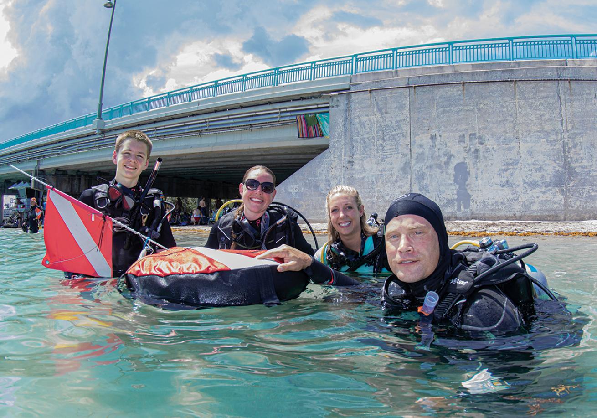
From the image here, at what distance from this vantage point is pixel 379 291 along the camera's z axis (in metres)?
3.95

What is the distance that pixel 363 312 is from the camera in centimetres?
323

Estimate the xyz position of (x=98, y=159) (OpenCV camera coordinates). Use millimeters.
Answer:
(-13538, -3358, 26672)

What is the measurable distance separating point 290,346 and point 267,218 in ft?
6.30

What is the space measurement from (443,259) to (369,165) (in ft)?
47.5

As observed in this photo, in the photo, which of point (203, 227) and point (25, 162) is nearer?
point (203, 227)

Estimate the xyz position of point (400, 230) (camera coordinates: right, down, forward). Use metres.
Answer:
(0.63, 0.13, 2.46)

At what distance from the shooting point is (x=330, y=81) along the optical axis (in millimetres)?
17219

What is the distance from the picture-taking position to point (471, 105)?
15.3 metres

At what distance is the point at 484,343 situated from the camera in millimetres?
2230

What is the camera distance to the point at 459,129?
609 inches

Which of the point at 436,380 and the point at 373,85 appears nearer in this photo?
the point at 436,380

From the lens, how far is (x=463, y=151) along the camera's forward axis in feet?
50.6

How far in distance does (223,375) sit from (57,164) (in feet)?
112

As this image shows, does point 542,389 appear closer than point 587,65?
Yes

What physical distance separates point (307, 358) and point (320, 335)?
469 millimetres

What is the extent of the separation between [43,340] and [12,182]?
53.4 metres

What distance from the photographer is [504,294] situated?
2.39 meters

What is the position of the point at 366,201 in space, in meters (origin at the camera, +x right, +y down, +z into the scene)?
(2.89, -0.33, 16.75)

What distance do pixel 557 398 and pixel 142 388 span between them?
5.83ft

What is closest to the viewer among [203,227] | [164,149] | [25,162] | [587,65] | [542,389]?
[542,389]

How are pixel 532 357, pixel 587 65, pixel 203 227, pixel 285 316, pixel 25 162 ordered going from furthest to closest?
1. pixel 25 162
2. pixel 203 227
3. pixel 587 65
4. pixel 285 316
5. pixel 532 357

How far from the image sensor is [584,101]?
1444 cm
